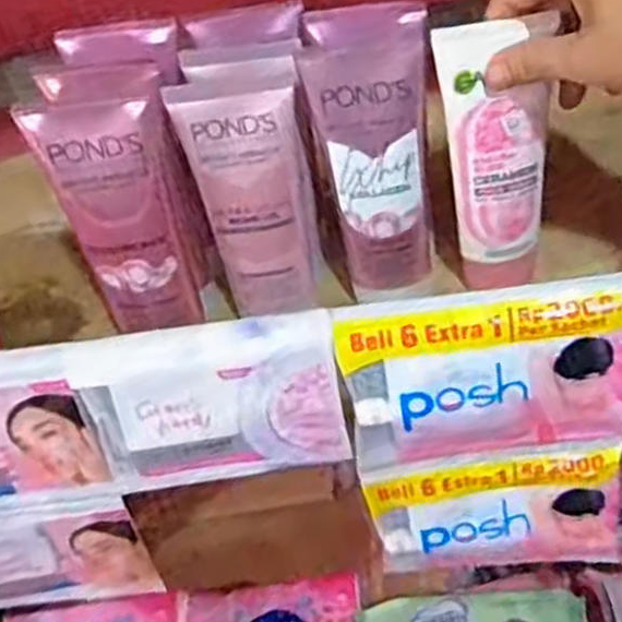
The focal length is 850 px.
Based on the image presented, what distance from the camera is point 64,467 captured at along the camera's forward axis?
41.6cm

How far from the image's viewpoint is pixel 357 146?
16.20 inches

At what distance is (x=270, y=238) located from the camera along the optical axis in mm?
442

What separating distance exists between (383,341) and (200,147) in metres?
0.13

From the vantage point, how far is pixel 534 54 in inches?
14.39

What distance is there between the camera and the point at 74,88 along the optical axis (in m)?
0.42

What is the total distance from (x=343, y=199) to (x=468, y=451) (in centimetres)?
14.0

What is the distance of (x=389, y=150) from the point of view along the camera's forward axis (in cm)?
41.3

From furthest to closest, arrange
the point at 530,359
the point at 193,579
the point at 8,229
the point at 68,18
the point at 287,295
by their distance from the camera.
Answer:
the point at 193,579 → the point at 68,18 → the point at 8,229 → the point at 287,295 → the point at 530,359

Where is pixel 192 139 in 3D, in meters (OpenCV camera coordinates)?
(-0.055, -0.081, 0.406)

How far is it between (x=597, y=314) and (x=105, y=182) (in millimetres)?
231

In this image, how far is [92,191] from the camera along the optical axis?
407 mm

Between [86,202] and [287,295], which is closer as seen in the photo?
[86,202]

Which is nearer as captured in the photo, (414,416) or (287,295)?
(414,416)

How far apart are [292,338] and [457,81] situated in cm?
14.2

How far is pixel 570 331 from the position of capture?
0.36 metres

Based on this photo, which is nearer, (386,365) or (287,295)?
(386,365)

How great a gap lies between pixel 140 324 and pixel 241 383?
0.09m

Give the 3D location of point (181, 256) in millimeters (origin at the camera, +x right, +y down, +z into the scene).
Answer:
(-65, -28, 447)

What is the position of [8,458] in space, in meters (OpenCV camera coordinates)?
(-0.139, 0.068, 0.414)

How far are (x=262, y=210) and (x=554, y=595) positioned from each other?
430mm

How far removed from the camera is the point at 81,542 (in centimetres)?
44.9

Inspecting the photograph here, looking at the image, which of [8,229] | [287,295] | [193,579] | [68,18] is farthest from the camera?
[193,579]
